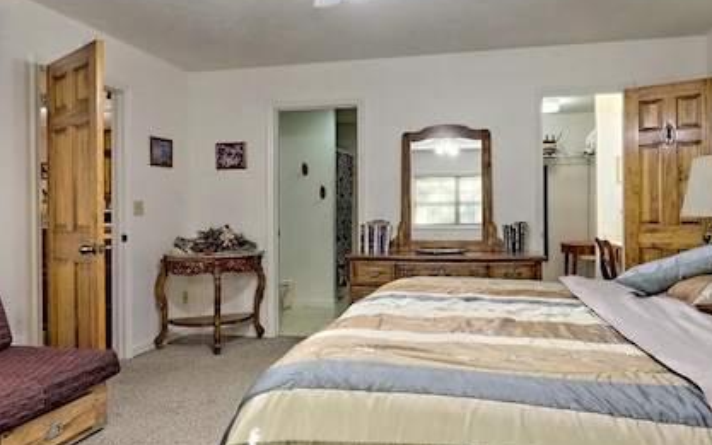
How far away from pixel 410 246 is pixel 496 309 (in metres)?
2.76

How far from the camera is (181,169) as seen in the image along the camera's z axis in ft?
16.6

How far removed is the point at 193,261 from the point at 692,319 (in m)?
3.57

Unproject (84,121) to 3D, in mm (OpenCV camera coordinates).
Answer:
(-1465, -544, 2990)

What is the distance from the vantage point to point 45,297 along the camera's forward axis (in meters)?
3.40

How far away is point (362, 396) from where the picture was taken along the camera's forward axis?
3.72ft

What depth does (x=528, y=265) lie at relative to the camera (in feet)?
14.4

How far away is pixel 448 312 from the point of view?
200cm

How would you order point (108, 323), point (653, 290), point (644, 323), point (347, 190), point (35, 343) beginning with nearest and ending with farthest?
1. point (644, 323)
2. point (653, 290)
3. point (35, 343)
4. point (108, 323)
5. point (347, 190)

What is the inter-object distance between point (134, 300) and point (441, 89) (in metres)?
3.01

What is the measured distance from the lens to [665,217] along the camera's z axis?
4312 mm

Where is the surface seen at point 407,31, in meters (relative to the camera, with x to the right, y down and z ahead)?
(0.35, -1.35, 4.17)

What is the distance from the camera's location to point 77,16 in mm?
3620

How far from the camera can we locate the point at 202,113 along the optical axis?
17.0 ft

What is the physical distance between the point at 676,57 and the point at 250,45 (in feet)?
10.5

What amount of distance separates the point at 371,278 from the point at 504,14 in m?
2.06

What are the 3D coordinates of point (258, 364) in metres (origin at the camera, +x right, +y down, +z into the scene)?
(-0.72, 1.04, 4.16)

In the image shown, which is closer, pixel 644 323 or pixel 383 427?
pixel 383 427

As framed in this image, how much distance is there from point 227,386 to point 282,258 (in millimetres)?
3224

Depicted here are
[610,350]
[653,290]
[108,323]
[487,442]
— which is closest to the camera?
[487,442]

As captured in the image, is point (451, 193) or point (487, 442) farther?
point (451, 193)

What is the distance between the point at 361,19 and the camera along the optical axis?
3.88 m

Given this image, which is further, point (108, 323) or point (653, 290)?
point (108, 323)
